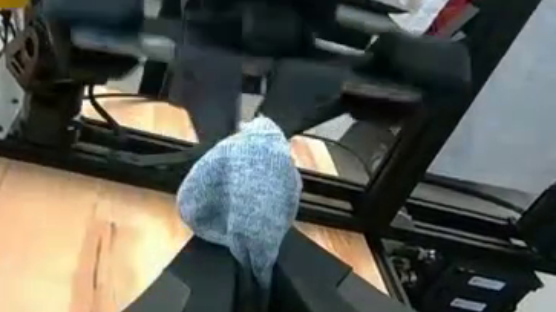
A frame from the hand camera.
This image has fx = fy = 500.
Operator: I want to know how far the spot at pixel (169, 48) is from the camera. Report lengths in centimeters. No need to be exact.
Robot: 22 cm
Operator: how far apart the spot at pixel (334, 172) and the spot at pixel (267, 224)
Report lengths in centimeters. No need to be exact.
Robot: 58 cm
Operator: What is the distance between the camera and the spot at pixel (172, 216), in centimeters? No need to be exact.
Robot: 48 cm
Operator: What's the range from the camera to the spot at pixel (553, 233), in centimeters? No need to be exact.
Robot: 65 cm
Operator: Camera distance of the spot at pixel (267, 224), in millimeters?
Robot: 87 mm
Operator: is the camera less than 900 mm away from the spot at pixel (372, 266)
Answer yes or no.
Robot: Yes
